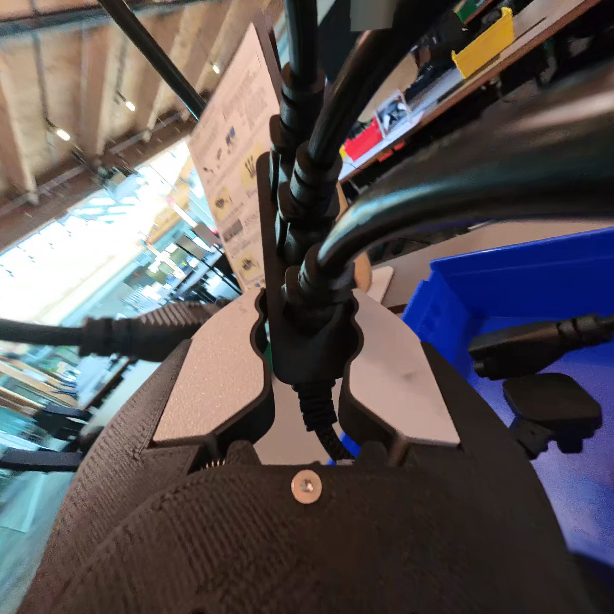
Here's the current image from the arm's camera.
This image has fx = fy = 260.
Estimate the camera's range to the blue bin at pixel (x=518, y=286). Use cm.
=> 28.1 centimetres
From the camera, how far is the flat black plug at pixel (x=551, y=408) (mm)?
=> 132 millimetres
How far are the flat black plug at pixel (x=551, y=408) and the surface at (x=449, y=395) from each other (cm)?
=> 10.7 centimetres
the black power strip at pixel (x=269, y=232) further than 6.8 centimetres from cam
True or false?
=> true
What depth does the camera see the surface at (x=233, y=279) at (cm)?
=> 386.5 centimetres
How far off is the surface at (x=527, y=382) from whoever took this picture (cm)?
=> 15.0 centimetres
